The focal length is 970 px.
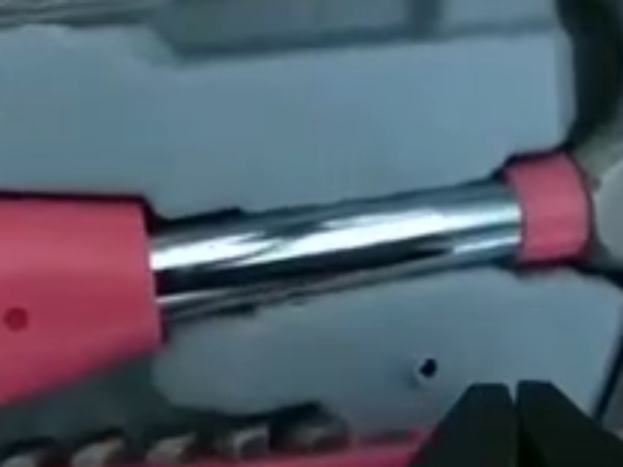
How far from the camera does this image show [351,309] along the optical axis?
118 mm

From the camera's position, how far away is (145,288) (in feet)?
0.36

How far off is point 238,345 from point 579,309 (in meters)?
0.04

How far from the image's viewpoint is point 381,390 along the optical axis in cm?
12.0

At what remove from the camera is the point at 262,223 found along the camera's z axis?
0.376ft

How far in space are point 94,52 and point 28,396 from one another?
4.1 centimetres

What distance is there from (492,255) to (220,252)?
33mm

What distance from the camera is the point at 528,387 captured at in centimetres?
10.3

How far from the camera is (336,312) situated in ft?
0.39

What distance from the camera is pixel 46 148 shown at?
0.363 feet

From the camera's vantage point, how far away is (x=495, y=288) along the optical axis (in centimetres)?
11.9

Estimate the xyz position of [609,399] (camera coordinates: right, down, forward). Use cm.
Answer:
(4.0, 2.2, 12.6)

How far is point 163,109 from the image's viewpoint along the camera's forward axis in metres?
0.11

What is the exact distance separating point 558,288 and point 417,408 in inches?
0.91

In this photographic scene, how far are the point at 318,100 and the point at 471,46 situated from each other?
0.78 inches

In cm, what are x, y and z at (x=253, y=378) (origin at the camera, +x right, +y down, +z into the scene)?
(-0.7, 1.7, 11.8)

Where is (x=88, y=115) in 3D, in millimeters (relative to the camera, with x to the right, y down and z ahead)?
(-24, -13, 111)

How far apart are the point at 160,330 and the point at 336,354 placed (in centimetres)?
2.1
